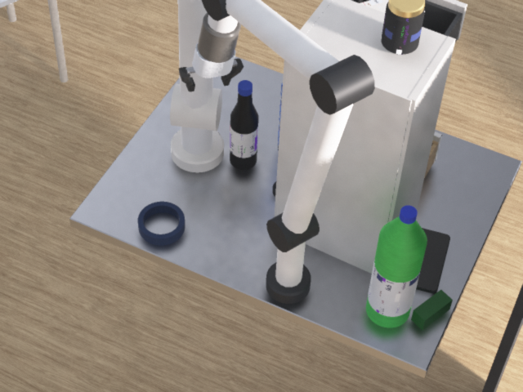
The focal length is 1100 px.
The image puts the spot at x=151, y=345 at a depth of 3.2 m.
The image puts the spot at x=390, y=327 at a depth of 2.2 m.
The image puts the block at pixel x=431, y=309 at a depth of 2.1 m.
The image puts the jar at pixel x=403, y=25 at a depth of 1.9 m.
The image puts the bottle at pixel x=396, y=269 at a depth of 2.0 m.
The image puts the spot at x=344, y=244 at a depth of 2.2 m.
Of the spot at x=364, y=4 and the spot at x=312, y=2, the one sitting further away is the spot at x=312, y=2.
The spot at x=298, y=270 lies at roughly 2.1 m from the camera.
